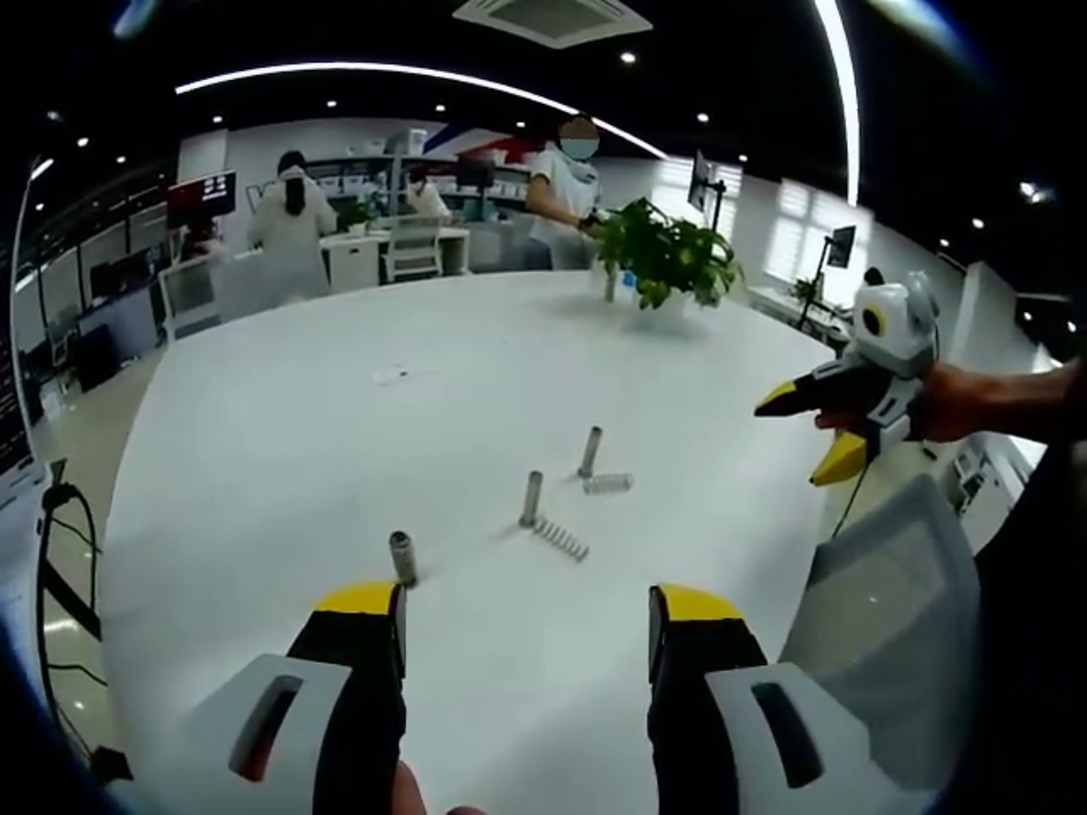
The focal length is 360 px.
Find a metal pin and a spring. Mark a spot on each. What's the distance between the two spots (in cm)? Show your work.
Metal pin: at (595, 433), depth ≈ 35.0 cm
Spring: at (552, 533), depth ≈ 30.7 cm
Offset across the image ≈ 9.8 cm
Depth offset = 35.0 − 30.7 = 4.3 cm
Total distance = √(offset across the image² + depth offset²) = √(9.8² + 4.3²) = 10.7 cm
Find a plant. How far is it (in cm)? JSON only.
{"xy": [670, 253], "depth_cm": 72.1}
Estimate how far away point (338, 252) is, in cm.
227.7
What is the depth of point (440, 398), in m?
0.48
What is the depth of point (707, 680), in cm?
5.5
